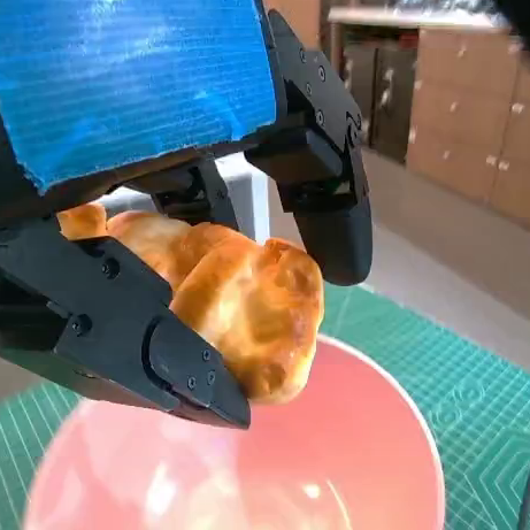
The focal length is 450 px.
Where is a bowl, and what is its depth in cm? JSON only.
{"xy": [343, 458], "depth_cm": 28.7}
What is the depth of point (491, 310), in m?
1.65
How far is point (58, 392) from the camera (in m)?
0.39
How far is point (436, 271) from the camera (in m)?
1.88
